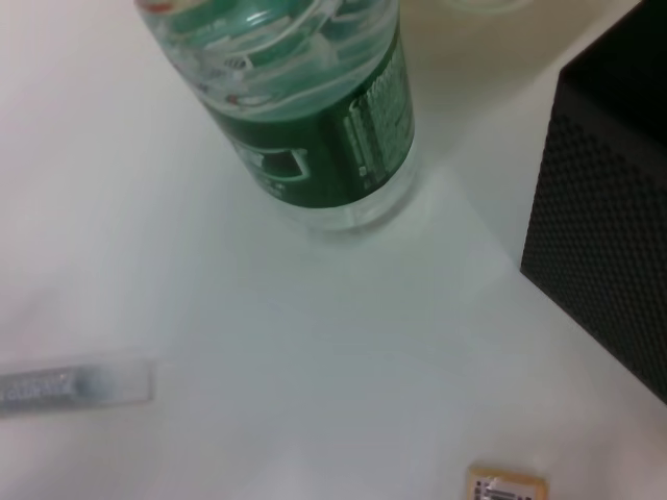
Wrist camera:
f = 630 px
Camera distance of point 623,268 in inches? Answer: 5.8 inches
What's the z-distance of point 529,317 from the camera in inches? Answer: 8.2 inches
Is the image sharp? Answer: No, it is rather soft and blurry, especially towards the left.
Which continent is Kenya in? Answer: Kenya is in Africa.
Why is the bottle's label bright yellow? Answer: It isn't; the label is green.
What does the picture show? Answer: A clear plastic bottle with a green label stands on a white surface, with a black textured object to the right, a translucent strip-like item at the left and a small tan object with dark markings at the bottom.
